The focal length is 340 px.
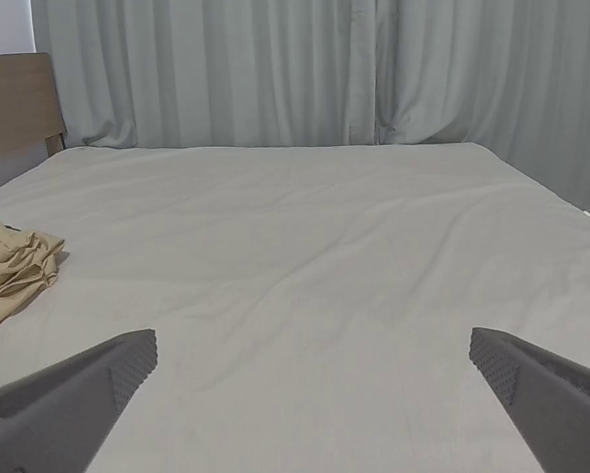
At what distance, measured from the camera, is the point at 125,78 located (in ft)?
4.444

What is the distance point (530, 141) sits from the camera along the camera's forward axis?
132.6cm

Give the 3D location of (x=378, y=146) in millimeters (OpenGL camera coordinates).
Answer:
(354, 374, -1386)

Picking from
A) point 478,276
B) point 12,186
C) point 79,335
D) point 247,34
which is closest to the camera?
point 79,335

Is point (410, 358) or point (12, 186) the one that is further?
point (12, 186)

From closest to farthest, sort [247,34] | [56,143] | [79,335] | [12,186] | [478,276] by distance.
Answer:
[79,335], [478,276], [12,186], [247,34], [56,143]

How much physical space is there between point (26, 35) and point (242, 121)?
113.3 centimetres

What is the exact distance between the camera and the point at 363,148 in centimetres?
135.0

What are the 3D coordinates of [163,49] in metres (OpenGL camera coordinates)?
(-0.587, 0.780, -1.284)

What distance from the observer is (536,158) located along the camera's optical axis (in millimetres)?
1357

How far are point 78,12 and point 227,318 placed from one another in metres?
1.510

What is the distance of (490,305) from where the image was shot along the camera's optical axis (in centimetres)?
50.8

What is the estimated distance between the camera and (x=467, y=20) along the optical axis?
1.086 m

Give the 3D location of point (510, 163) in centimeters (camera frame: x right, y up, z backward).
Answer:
(101.0, 30.5, -140.1)

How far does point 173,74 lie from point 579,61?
5.992 feet

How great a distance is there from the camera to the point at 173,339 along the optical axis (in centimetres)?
49.4

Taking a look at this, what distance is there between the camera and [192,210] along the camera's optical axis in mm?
878

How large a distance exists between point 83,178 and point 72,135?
501 mm

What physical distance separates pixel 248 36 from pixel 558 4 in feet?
4.508

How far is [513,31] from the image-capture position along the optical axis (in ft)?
3.597

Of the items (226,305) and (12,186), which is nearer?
(226,305)

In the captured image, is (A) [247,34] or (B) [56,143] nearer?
(A) [247,34]

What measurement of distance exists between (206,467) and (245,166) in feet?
3.241
